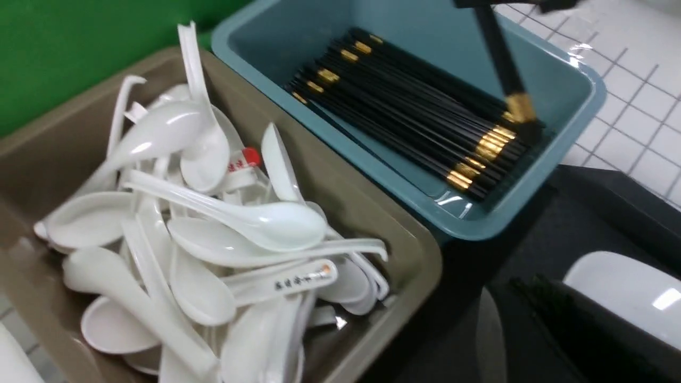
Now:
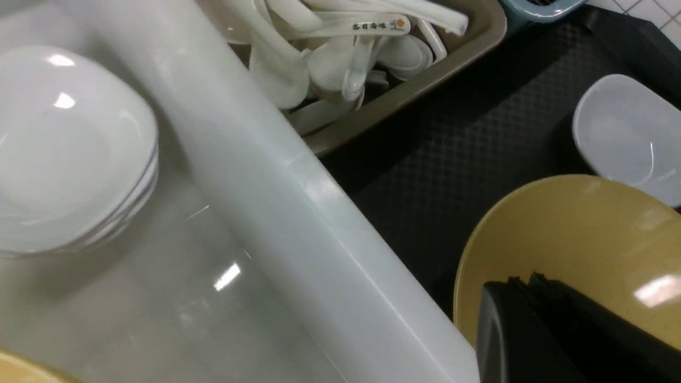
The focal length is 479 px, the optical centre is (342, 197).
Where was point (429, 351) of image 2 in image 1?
out of view
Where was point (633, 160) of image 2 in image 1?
hidden
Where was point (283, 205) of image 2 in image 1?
out of view
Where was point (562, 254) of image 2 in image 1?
out of view
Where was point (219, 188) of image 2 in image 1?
out of view
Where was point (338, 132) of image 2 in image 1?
out of view
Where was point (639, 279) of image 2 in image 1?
out of view
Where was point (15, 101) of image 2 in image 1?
out of view
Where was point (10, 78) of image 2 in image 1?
out of view
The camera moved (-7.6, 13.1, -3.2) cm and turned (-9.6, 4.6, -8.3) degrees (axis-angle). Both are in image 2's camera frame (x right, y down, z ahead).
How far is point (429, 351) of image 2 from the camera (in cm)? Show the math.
Match in image 1: out of view, so can't triangulate
Depth by eye ≈ 22.8 cm
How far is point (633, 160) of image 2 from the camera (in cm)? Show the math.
Match in image 1: hidden, so can't triangulate
Depth by eye ≈ 45.5 cm
